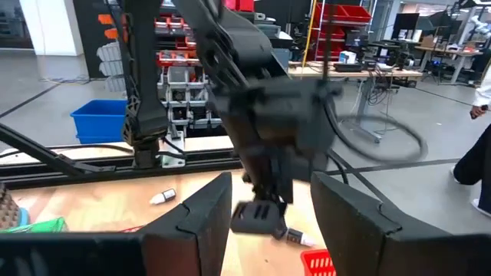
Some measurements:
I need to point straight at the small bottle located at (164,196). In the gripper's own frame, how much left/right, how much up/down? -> 16.8 cm to the left, 21.4 cm down
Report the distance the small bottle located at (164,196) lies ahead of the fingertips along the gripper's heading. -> 31.0 cm
